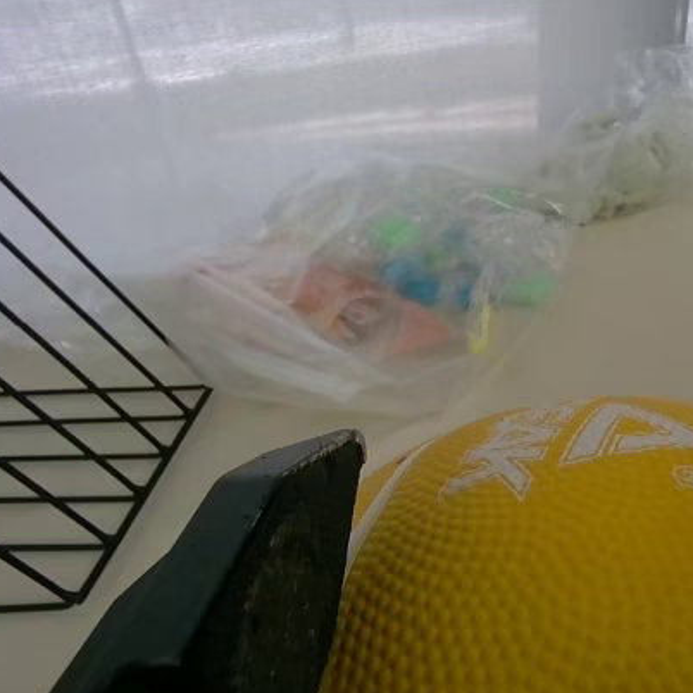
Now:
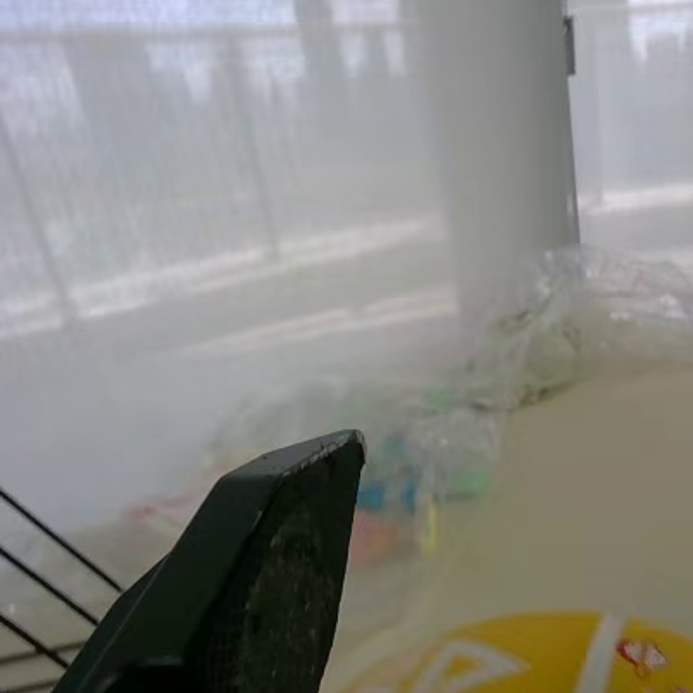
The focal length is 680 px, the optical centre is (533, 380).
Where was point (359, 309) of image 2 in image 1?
[433, 92]
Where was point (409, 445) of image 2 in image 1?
[470, 241]
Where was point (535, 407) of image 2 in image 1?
[609, 223]
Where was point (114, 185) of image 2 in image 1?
out of view
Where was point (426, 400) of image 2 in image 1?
[494, 198]
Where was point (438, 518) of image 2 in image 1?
[492, 319]
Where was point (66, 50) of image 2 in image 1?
out of view
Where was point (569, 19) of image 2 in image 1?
out of view
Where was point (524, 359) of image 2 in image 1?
[605, 169]
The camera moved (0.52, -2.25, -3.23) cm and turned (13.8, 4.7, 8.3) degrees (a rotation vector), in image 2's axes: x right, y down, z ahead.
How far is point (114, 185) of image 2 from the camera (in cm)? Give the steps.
Match in image 1: out of view, so can't triangulate
Depth by eye ≈ 56.2 cm
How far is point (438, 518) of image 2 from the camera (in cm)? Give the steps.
Match in image 1: (492, 319)
Lens distortion: small
Corrected for the turn = (492, 319) rotated by (-13.8, -4.7, -8.3) degrees = (438, 494)
Parallax in y = 494 - 518 = -24 px
Pixels from centre = 494 - 380 = 114 px
Depth = (focal length * move down - pixels from centre * move ahead) / parallax = (680 * (-2.25) - 114 * (-3.23)) / (-24) = (-1530 - (-368.22)) / (-24) = -1161.78 / (-24) = 48.4 cm
